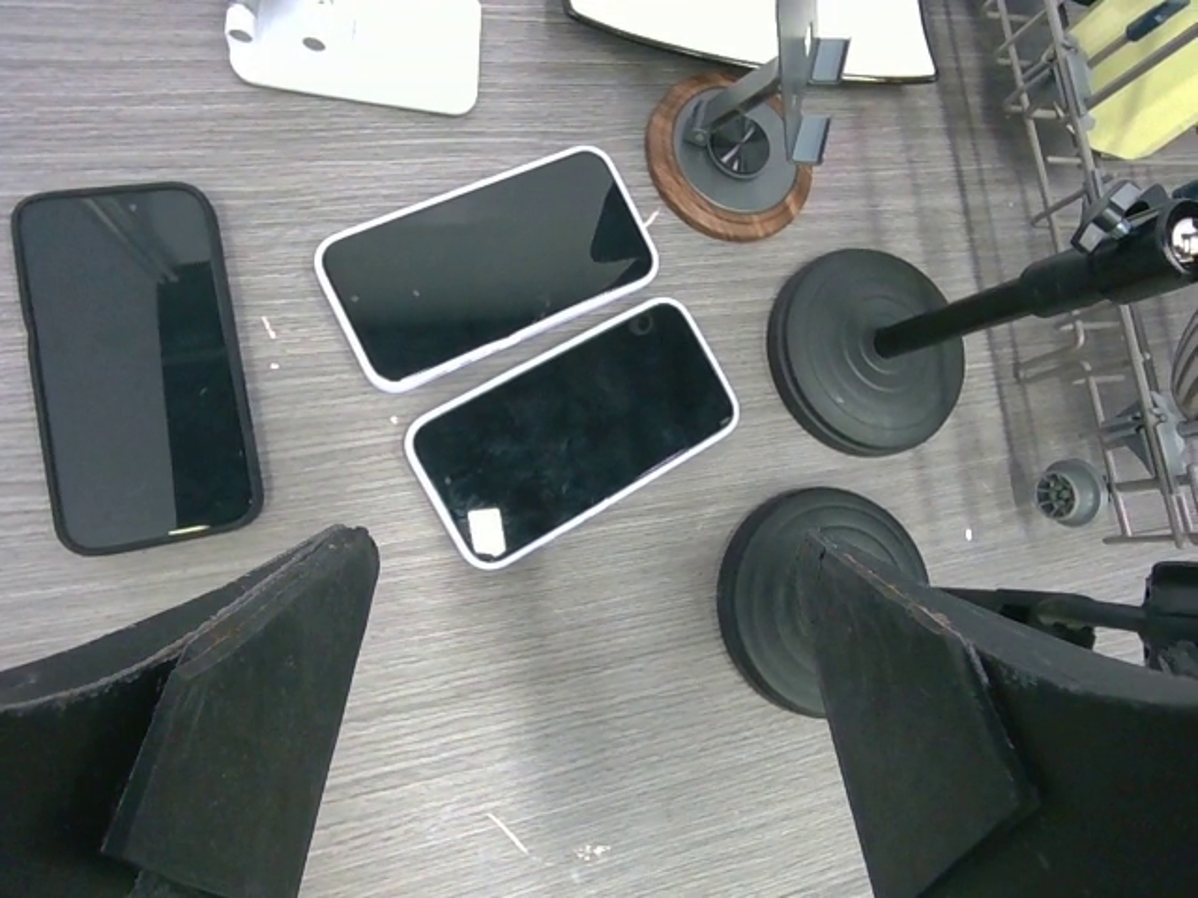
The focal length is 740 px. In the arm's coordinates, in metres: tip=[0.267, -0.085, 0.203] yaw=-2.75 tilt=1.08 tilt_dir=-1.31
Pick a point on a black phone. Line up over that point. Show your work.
Black phone: at (135, 365)
Going straight down, the gripper lands at: (489, 568)
Error right in the picture ≈ -0.146 m
Error up in the picture ≈ 0.081 m
Picture right, in the arm's axes = (cos(yaw), sin(yaw)) = (cos(-2.75), sin(-2.75)) = (-0.924, -0.382)
Picture up, in the arm's axes = (-sin(yaw), cos(yaw)) = (0.382, -0.924)
Move = error right × picture right + error up × picture up = -0.146 × (-0.924, -0.382) + 0.081 × (0.382, -0.924) = (0.166, -0.019) m
Goal = tip + move = (0.267, -0.085) + (0.166, -0.019) = (0.433, -0.104) m
Length of the move = √(0.166² + (-0.019)²) = 0.167 m
Lined up before the move (within 0.02 m)? 0.167 ≥ 0.02, so no
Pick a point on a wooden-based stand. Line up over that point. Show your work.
Wooden-based stand: at (730, 159)
Going straight down, the gripper lands at: (489, 568)
Error right in the picture ≈ 0.116 m
Error up in the picture ≈ 0.208 m
Picture right, in the arm's axes = (cos(yaw), sin(yaw)) = (cos(-2.75), sin(-2.75)) = (-0.924, -0.382)
Picture up, in the arm's axes = (-sin(yaw), cos(yaw)) = (0.382, -0.924)
Move = error right × picture right + error up × picture up = 0.116 × (-0.924, -0.382) + 0.208 × (0.382, -0.924) = (-0.028, -0.237) m
Goal = tip + move = (0.267, -0.085) + (-0.028, -0.237) = (0.239, -0.322) m
Length of the move = √((-0.028)² + (-0.237)²) = 0.239 m
Lined up before the move (within 0.02 m)? 0.239 ≥ 0.02, so no
